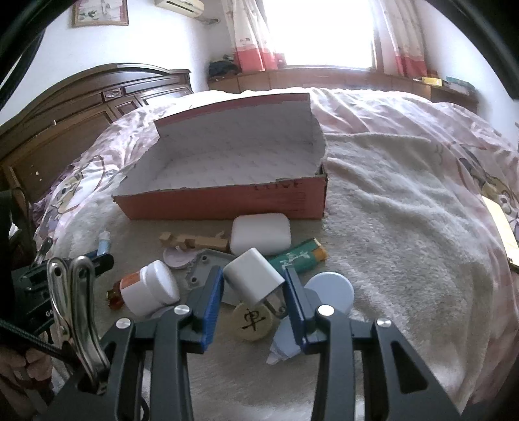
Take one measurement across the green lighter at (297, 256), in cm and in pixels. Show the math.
Real size: about 2.4 cm
Edges: (293, 247), (304, 273)
Apparent size = sqrt((304 - 293)^2 + (273 - 247)^2) = 28 px
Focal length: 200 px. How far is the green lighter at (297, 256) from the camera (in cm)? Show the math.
Depth = focal length * real size / apparent size = 200 * 2.4 / 28 = 17.1 cm
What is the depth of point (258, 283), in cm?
10.6
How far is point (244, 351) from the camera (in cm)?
12.6
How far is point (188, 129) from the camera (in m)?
0.311
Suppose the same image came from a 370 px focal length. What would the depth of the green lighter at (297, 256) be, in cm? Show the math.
Depth = focal length * real size / apparent size = 370 * 2.4 / 28 = 31.7 cm
